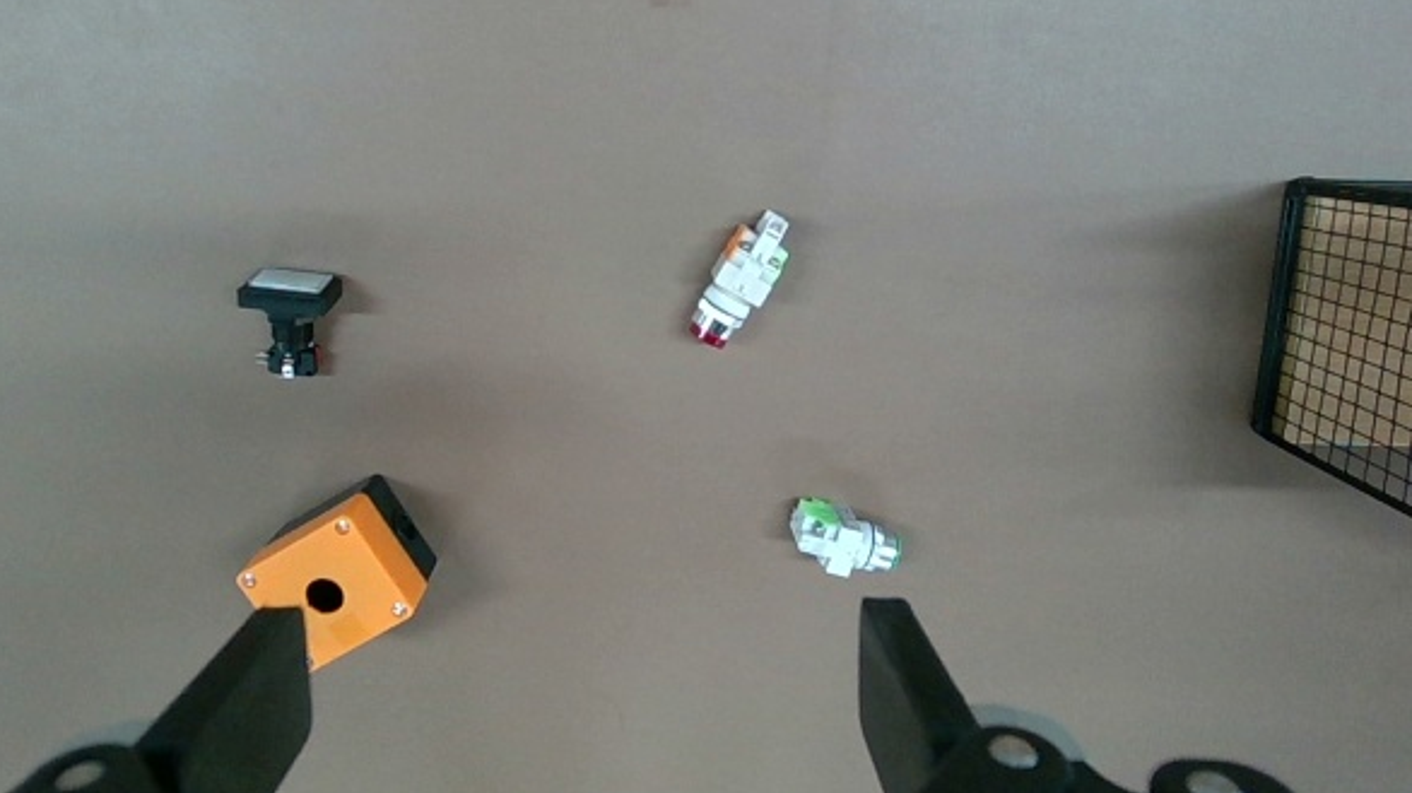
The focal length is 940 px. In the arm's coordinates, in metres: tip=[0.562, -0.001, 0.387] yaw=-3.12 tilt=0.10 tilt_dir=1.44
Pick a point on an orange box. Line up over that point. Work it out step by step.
Orange box: at (355, 562)
Going straight down, the gripper lands at: (640, 253)
Offset right in the image ≈ -0.162 m
Offset up in the image ≈ -0.161 m
Image right, in the arm's axes = (cos(yaw), sin(yaw)) = (cos(-3.12), sin(-3.12)) = (-1.000, -0.022)
Image up, in the arm's axes = (-sin(yaw), cos(yaw)) = (0.022, -1.000)
Move = offset right * image right + offset up * image up = -0.162 * (-1.000, -0.022) + (-0.161) * (0.022, -1.000) = (0.158, 0.165) m
New position = tip + move = (0.562, -0.001) + (0.158, 0.165) = (0.720, 0.164) m
Distance to move = sqrt(0.158^2 + 0.165^2) = 0.228 m
Lined up to begin with (within 0.02 m)? 0.228 >= 0.02, so no
